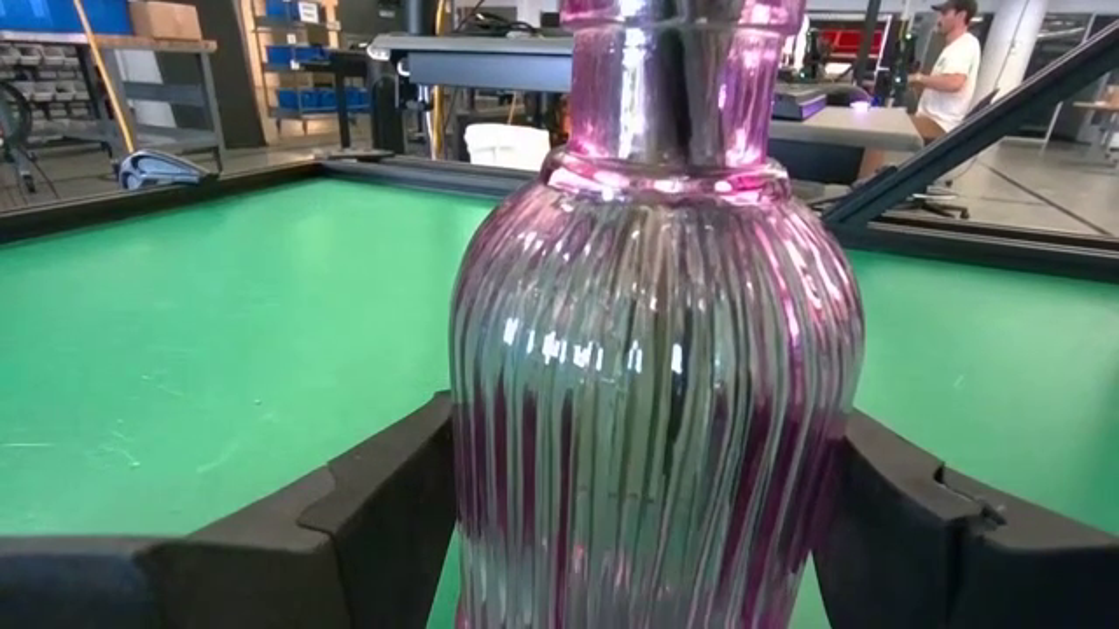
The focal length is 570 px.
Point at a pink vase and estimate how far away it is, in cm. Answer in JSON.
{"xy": [656, 402], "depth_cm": 7.2}
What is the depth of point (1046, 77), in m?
0.35
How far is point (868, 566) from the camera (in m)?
0.07
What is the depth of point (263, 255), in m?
0.36
